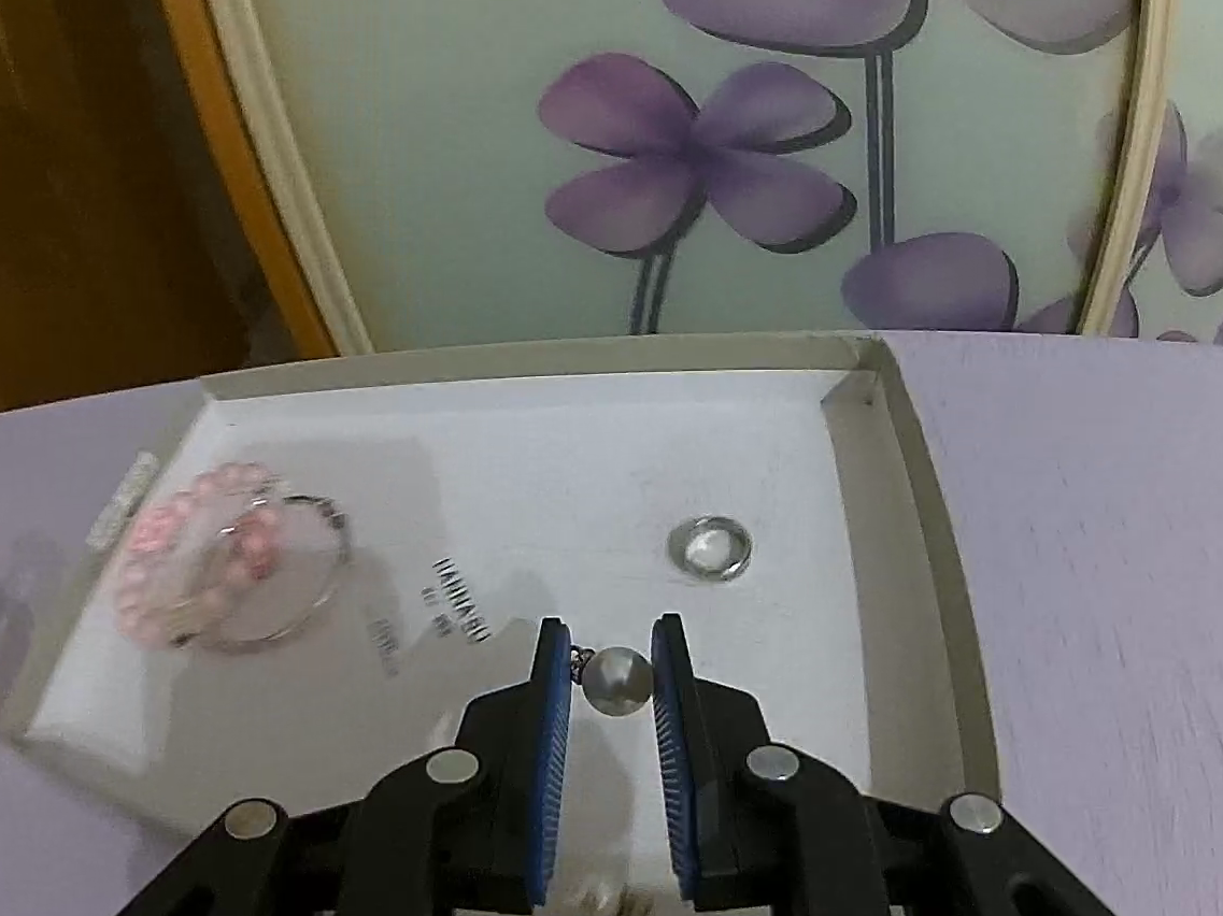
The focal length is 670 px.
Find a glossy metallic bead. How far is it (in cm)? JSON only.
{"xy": [619, 681], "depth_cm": 11.5}
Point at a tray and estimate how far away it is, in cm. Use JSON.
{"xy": [914, 554], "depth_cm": 17.8}
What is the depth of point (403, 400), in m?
0.26
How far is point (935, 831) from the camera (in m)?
0.06
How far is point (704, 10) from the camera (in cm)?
43.2
